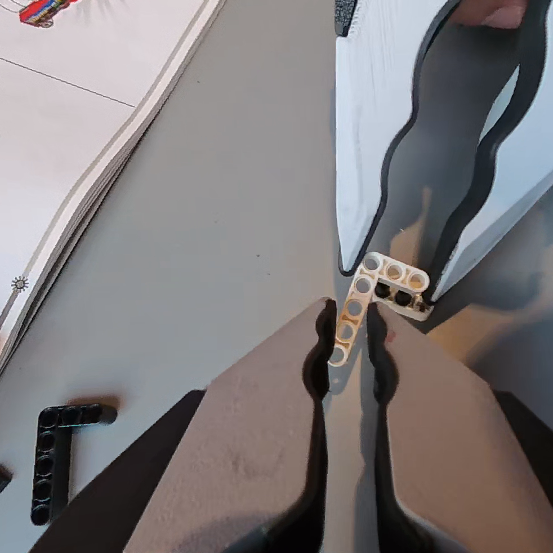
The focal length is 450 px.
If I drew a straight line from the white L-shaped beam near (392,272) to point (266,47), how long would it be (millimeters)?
134 millimeters or so.
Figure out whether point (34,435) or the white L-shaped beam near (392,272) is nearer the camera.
Should be the white L-shaped beam near (392,272).
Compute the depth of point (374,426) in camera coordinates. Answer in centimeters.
15.4 centimeters from the camera.
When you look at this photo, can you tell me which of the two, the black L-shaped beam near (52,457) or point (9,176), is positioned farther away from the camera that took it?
Point (9,176) is further away.
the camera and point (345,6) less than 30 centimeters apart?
Yep
